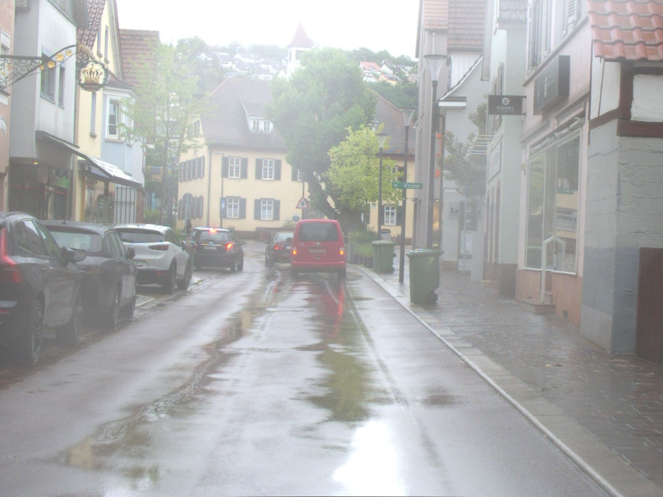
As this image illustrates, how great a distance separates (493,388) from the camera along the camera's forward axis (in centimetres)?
1343

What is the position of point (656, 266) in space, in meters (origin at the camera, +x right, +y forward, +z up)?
(3.90, 17.00, -0.22)

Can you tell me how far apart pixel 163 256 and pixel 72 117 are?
12.7 metres

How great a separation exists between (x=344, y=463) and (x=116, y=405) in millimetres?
3247

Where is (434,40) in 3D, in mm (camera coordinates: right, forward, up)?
(5488, 75875, 11040)

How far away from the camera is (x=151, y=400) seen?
40.2 ft

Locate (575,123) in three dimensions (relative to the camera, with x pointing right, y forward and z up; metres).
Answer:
(4.07, 23.61, 2.07)

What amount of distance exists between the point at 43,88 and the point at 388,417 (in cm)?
2924

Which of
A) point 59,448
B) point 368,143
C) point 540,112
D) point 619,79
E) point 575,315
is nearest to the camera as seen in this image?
point 59,448

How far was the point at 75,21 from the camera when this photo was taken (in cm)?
4248

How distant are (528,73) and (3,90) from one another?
42.6ft

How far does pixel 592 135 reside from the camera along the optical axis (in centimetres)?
2117

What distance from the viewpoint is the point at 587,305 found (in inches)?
846

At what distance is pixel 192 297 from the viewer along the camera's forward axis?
2975 cm

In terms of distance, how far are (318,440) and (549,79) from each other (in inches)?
754

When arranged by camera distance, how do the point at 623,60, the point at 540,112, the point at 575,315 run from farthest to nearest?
the point at 540,112 > the point at 575,315 > the point at 623,60

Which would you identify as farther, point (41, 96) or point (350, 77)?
point (350, 77)

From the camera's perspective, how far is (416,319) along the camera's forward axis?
23.7 meters

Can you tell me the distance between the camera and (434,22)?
7793 cm

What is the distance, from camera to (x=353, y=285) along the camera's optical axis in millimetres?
43299

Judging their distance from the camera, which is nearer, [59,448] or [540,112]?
[59,448]

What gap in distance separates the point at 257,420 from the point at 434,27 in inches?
2613

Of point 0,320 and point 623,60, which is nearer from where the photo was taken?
point 0,320
